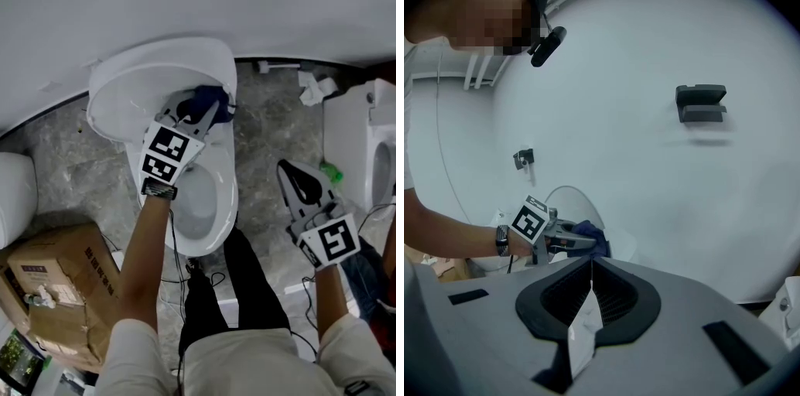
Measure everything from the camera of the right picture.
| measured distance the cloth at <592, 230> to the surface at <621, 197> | 0.324 m |
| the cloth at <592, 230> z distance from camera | 0.266 m |
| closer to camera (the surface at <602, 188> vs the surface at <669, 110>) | The surface at <669, 110> |
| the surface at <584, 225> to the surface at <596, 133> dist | 0.459 m |
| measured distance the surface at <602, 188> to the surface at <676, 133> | 0.406 m |
